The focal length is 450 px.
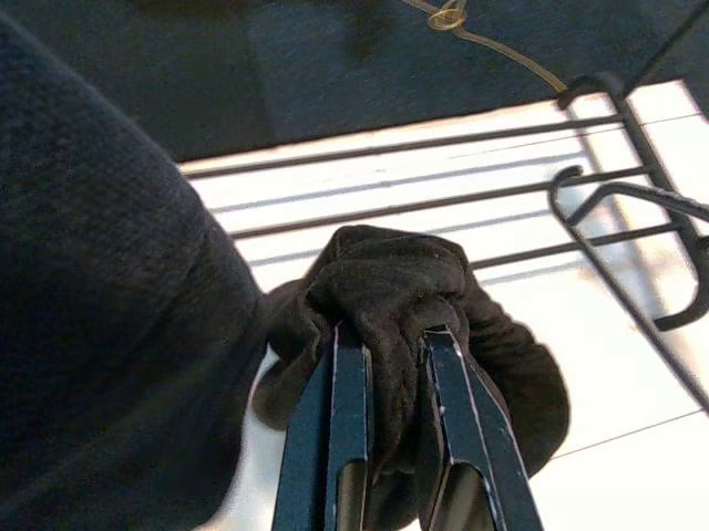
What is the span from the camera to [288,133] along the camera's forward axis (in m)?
0.823

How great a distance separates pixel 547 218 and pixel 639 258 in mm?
182

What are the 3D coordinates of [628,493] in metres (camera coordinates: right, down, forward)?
(0.420, 0.357, 0.691)

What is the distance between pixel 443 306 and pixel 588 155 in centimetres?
92.6

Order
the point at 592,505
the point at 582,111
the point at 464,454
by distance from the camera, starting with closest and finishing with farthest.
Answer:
the point at 464,454
the point at 592,505
the point at 582,111

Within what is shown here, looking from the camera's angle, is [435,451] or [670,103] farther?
[670,103]

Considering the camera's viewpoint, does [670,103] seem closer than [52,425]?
No

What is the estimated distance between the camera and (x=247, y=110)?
2.727ft

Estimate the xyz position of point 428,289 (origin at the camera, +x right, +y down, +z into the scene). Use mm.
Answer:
(17, 6, 107)

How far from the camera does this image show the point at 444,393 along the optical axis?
76 mm

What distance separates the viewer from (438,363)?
8.3cm

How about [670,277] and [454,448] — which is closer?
[454,448]

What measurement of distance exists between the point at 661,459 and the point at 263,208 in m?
0.769

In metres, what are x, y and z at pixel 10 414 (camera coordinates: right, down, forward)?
(-0.063, 0.027, 0.081)

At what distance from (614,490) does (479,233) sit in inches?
18.02

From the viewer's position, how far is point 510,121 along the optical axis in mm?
893

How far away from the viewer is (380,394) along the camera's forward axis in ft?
0.265

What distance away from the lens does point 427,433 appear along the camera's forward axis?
7.7 cm

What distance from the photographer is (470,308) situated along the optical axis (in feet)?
0.428

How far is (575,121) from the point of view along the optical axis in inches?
35.49

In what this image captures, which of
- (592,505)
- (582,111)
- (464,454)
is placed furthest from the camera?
(582,111)

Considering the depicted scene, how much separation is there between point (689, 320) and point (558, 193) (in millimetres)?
301

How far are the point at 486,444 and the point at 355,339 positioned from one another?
0.105 feet
